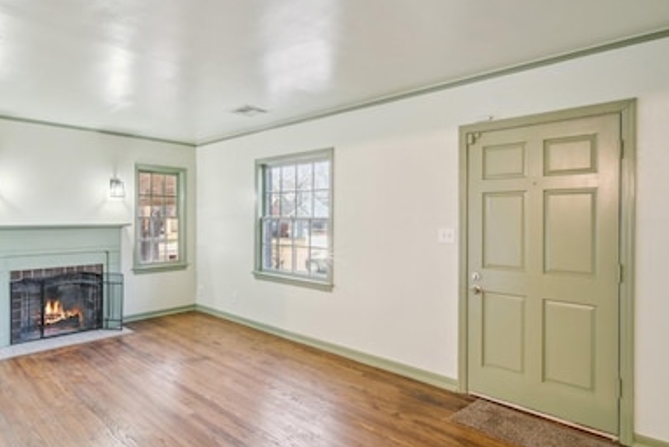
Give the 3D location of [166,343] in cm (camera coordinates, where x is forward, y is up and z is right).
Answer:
(489, -133, -189)

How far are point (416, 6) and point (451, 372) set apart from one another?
2.79 metres

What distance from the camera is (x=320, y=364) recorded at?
14.5 ft

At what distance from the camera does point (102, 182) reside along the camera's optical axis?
5.52m

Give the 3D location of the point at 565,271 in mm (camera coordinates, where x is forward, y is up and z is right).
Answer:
(3295, -331, 1560)

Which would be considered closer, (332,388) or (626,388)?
(626,388)

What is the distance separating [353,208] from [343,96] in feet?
3.55

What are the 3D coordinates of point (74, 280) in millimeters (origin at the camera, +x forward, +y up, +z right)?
(5258, -695, -3207)

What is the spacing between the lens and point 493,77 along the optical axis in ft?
11.9

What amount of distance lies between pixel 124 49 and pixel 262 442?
2.74 meters

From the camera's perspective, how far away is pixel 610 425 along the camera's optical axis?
3.09 meters

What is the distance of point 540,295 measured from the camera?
3.40 m

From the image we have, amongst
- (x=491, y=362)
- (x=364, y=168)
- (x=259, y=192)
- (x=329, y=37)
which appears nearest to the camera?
(x=329, y=37)

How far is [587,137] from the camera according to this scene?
320 cm

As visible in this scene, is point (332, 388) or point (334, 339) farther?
point (334, 339)

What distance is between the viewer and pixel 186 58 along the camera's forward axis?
10.2 ft

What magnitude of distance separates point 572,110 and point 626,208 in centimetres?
74

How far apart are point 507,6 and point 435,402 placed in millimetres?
2746

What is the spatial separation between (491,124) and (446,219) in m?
0.82

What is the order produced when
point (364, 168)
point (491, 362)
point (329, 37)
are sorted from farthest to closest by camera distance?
point (364, 168) → point (491, 362) → point (329, 37)

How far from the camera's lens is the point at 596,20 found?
8.99 ft

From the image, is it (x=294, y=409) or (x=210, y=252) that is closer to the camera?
(x=294, y=409)

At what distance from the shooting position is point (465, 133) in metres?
3.75
